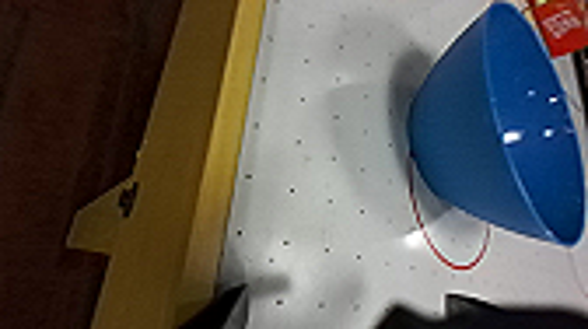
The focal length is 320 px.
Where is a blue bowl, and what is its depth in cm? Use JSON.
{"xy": [495, 148], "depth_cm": 15.6}
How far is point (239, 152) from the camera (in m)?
0.126
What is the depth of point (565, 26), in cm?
51.6
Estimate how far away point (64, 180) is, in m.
0.749
